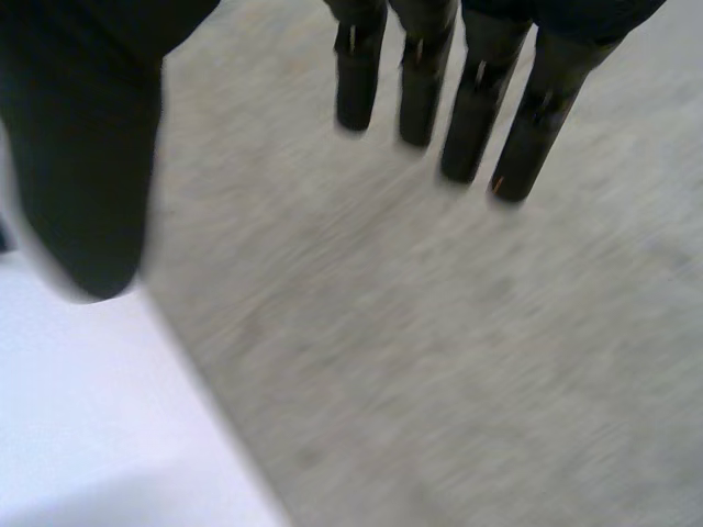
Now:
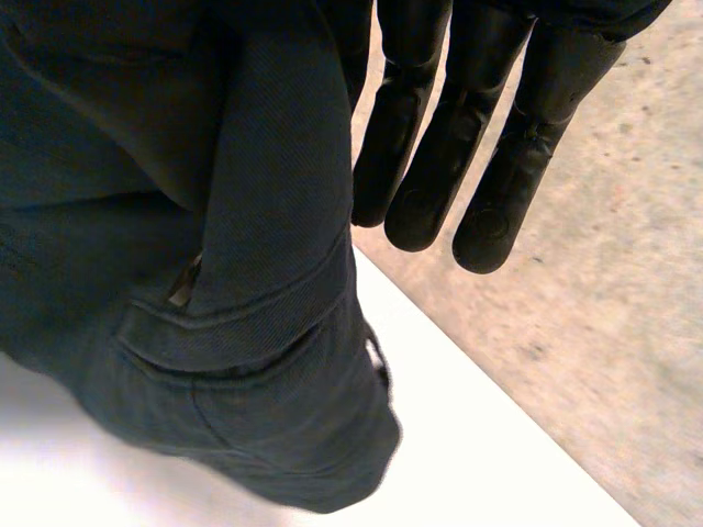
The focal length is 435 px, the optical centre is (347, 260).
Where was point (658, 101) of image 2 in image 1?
[454, 237]
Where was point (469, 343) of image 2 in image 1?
[248, 437]
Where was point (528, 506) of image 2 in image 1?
out of view
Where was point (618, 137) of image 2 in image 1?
[420, 260]
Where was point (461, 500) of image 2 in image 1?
out of view
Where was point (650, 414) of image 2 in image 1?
out of view
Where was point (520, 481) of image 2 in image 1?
out of view
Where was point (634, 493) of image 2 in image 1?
out of view
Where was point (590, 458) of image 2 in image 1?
out of view
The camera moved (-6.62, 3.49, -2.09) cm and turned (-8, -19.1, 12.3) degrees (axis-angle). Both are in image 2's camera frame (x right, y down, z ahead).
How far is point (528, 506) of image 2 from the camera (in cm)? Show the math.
In image 1: out of view, so can't triangulate
Depth ≈ 40.6 cm
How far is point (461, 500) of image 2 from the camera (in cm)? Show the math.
In image 1: out of view, so can't triangulate
Depth ≈ 35.8 cm
